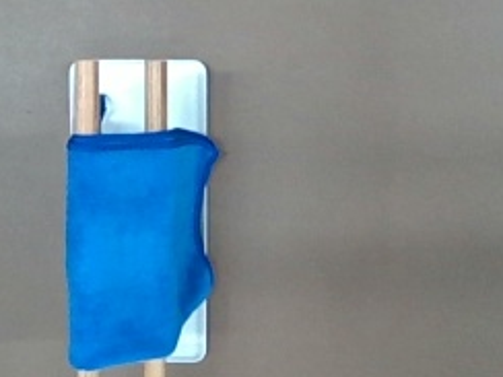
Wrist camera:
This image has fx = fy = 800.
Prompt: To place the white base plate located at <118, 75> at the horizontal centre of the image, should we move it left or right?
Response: Right

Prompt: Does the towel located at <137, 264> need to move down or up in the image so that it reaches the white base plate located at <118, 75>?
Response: Up

